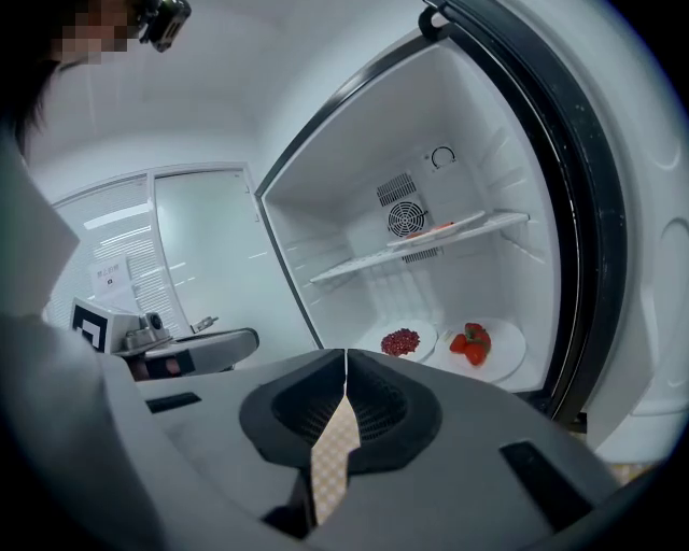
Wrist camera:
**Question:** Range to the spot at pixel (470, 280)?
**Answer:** 302 mm

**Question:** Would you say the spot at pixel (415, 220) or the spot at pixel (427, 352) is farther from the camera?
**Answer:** the spot at pixel (415, 220)

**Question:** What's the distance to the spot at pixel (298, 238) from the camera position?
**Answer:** 334 mm

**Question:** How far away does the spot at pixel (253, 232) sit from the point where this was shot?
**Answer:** 1397 mm

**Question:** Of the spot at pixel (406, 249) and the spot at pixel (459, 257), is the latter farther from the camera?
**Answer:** yep

